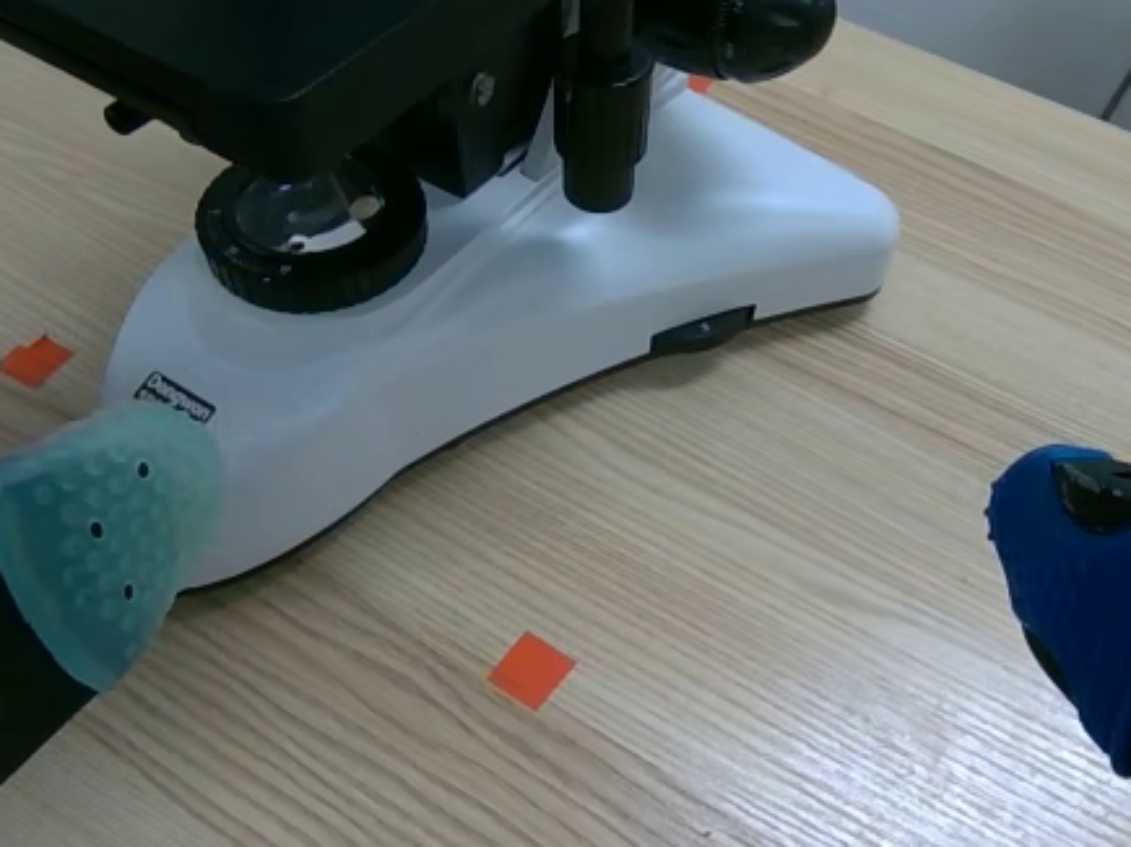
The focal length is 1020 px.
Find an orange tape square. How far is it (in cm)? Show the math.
Location: (529, 671)
Edge pixels: (509, 697), (551, 644)
Apparent size = √((551 - 509)² + (697 - 644)²) = 68 px
Actual size ≈ 2.0 cm
Distance = focal length · actual size / apparent size = 1020 · 2.0 / 68 = 30.0 cm
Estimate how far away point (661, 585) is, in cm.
33.1
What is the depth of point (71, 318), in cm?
37.2
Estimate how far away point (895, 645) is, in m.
0.326
